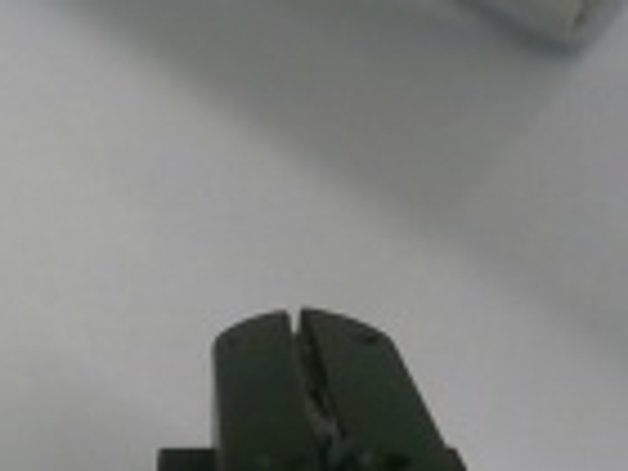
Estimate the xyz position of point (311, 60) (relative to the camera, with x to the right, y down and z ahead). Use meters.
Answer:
(-0.001, -0.032, 0.187)

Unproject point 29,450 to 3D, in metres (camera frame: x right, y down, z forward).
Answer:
(-0.050, 0.037, 0.163)

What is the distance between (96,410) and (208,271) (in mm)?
32

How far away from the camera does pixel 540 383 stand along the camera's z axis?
0.172 meters

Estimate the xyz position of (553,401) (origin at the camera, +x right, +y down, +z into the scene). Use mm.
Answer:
(41, 29, 171)

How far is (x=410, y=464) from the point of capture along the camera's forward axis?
3.15 inches

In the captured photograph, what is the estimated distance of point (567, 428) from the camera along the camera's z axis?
17.0 cm

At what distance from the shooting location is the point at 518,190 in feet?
0.596

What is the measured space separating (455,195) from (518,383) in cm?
3.5

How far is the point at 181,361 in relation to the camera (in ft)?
0.556

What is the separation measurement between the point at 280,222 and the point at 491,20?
0.181 ft

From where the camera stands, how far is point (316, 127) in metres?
0.183

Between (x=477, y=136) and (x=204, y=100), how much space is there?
50 millimetres

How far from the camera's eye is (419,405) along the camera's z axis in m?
0.090

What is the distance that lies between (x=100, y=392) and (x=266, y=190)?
4.7cm

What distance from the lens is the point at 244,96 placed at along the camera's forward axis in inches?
7.24

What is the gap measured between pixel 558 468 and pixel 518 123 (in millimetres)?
63

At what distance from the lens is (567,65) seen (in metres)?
0.189
